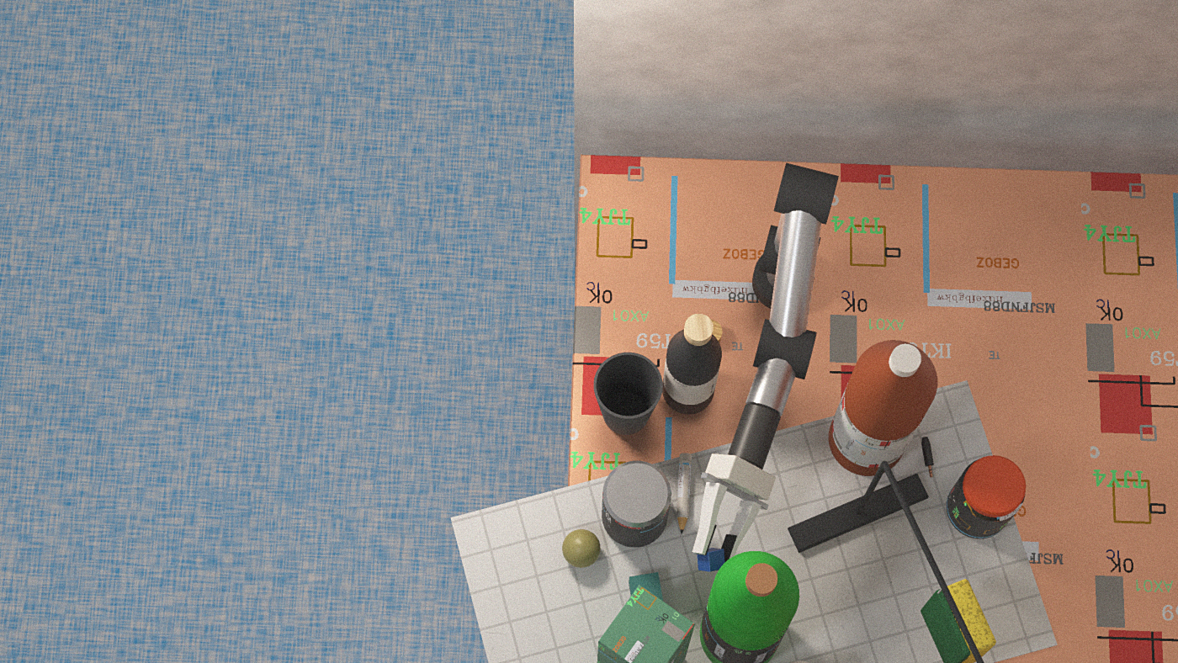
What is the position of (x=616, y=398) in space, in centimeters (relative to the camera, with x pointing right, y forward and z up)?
(3.1, 249.6, -7.6)

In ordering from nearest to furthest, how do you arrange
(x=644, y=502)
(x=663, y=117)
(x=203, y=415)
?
(x=644, y=502) < (x=663, y=117) < (x=203, y=415)

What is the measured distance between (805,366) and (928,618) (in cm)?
29.7

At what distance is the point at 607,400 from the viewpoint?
8.160 ft

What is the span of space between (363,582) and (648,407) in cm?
94.2

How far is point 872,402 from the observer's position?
7.363ft

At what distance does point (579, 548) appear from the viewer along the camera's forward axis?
240.1 cm

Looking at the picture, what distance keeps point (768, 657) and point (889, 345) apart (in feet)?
1.216

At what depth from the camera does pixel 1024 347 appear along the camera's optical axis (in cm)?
252.2

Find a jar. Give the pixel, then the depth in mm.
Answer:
[986,496], 2348 mm

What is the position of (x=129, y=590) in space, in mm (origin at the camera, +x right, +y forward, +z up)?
(-688, 3273, -387)

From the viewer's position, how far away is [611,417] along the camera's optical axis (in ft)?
7.883

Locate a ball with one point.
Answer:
(581, 548)

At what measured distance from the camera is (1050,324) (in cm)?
253.1

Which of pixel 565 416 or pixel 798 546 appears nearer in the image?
pixel 798 546

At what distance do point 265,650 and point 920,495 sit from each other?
1200 millimetres

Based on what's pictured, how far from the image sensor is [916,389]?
7.299 ft

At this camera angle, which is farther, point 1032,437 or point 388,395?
point 388,395

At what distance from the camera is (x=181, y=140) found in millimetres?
3496
